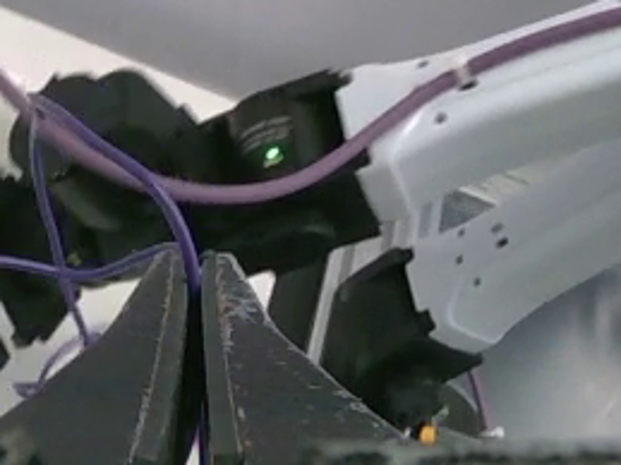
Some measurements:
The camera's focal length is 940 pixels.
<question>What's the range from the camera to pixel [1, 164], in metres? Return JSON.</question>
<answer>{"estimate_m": 0.433}</answer>
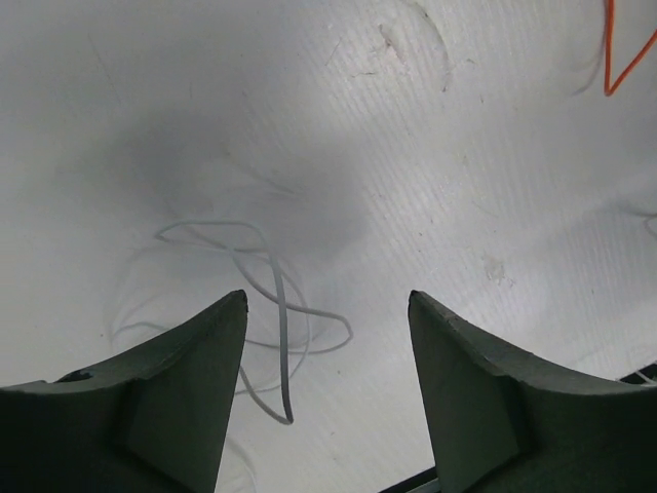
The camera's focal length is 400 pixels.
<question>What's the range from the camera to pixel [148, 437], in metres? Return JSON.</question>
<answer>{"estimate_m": 0.071}</answer>
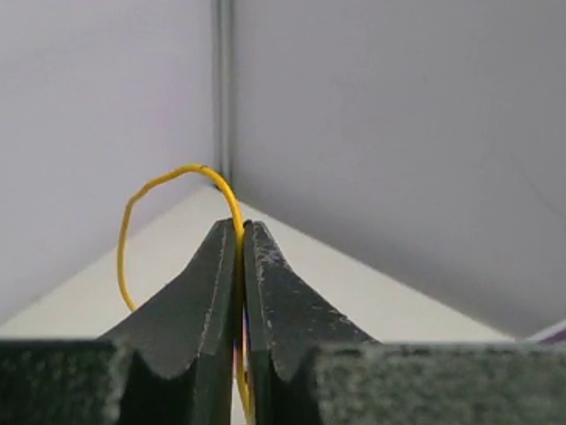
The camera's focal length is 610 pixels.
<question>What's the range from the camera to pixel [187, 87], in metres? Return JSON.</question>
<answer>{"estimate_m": 1.026}</answer>
